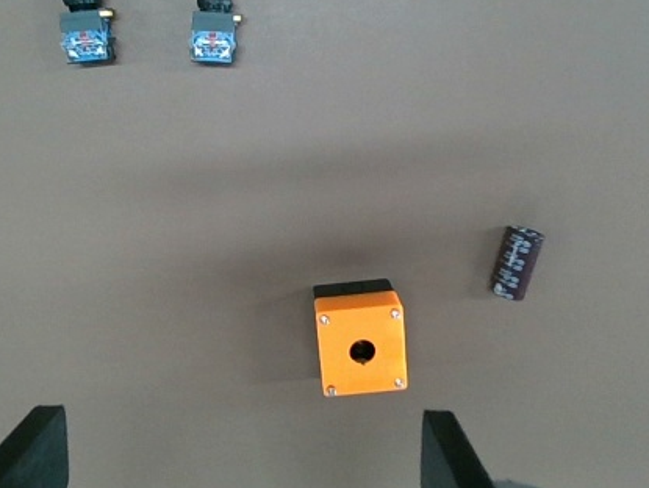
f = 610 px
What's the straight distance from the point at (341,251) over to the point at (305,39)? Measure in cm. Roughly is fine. ~19 centimetres
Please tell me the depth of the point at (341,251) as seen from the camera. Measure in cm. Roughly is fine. ~55 centimetres
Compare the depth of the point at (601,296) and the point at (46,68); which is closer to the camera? the point at (46,68)
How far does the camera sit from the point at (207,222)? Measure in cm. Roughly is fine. ~54 centimetres
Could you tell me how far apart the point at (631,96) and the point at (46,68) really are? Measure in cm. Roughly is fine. ~50 centimetres
